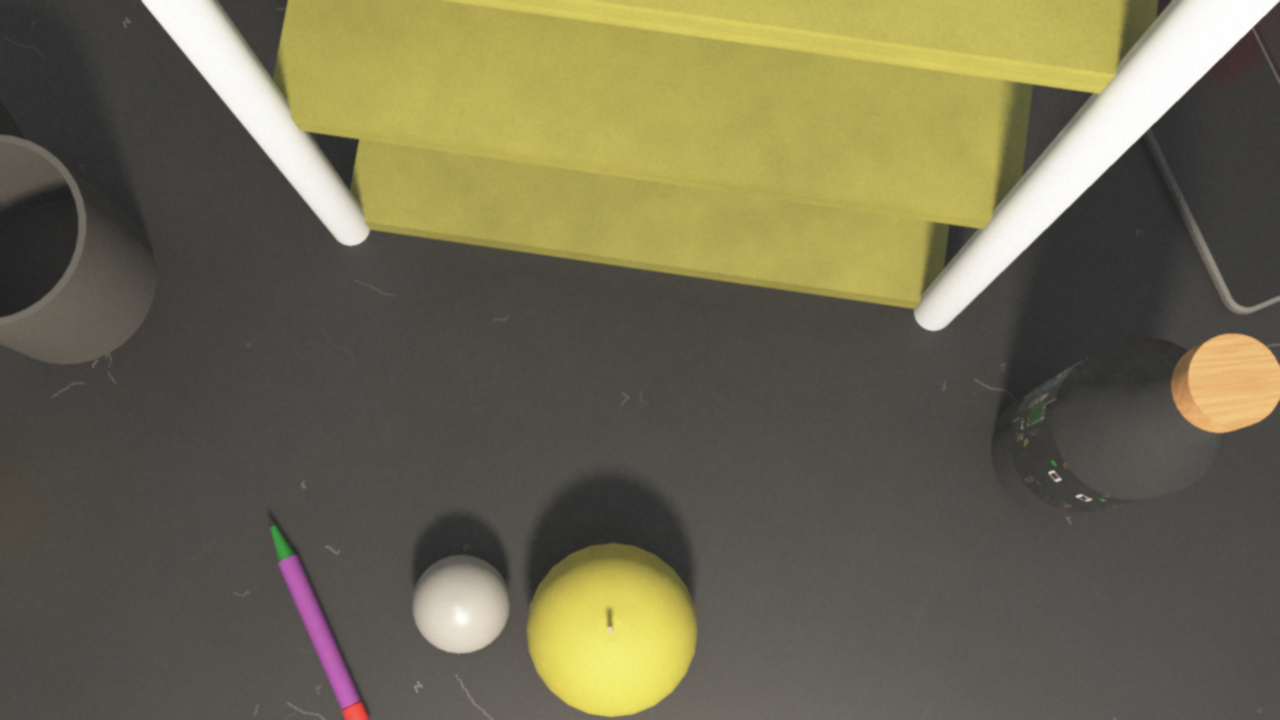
**Question:** Pick the nearer of the ball near column 461, row 604 and point column 962, row 80.
**Answer:** Point column 962, row 80.

**Question:** Estimate the true distance between the ball near column 461, row 604 and the pen near column 318, row 628. I need it in mm.
**Answer:** 76 mm.

**Question:** Tell me the distance from the camera to the pen near column 318, row 628. I need it in mm.
**Answer:** 730 mm.

**Question:** Give an estimate of the distance between point column 474, row 649 and point column 1129, row 637. I need it in mm.
**Answer:** 294 mm.

**Question:** How far off is point column 571, row 188 from whoever took this picture, in mm?
**Answer:** 755 mm.

**Question:** Please report the distance between the lens and point column 1129, row 637. I need it in mm.
**Answer:** 738 mm.

**Question:** Estimate depth: point column 1234, row 137. I need it in mm.
**Answer:** 765 mm.

**Question:** Need depth of point column 474, row 649 from the camera. I need it in mm.
**Answer:** 712 mm.

